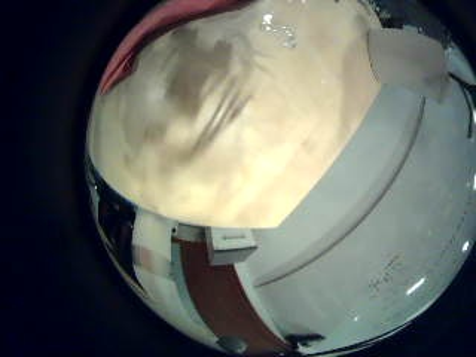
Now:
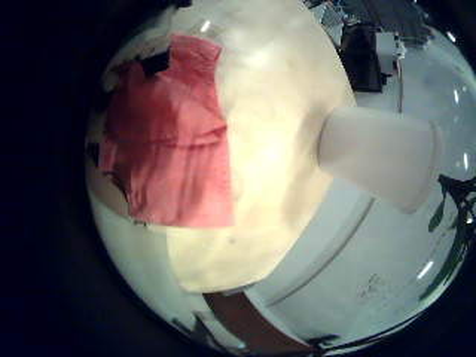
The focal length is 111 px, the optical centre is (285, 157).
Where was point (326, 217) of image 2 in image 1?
[349, 181]
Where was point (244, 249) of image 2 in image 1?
[293, 85]
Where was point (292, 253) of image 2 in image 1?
[301, 222]
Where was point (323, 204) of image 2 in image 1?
[347, 166]
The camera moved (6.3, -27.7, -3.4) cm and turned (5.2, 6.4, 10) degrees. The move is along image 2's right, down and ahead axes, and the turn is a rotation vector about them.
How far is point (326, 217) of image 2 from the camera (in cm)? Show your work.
Match in image 1: (349, 181)
Lens distortion: too large to triangulate
Depth by eye ≈ 68.5 cm
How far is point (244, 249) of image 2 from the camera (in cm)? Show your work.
Match in image 1: (293, 85)
Lens distortion: too large to triangulate
Depth by eye ≈ 18.1 cm
